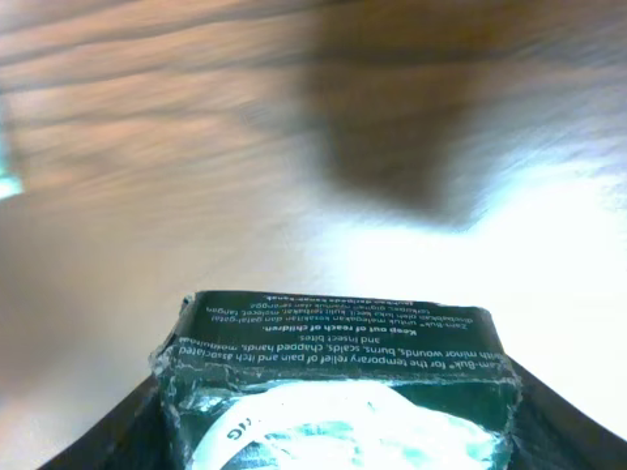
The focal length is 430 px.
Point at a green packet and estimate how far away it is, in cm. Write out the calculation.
Position in the image: (312, 380)
Edges: (158, 380), (519, 380)
Apparent size = 519 - 158 = 361 px
Physical size ≈ 5.8 cm
Distance = focal length · physical size / apparent size = 430 · 5.8 / 361 = 6.9 cm
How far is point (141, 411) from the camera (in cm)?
6.6
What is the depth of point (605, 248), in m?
0.126
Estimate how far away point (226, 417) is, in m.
0.069
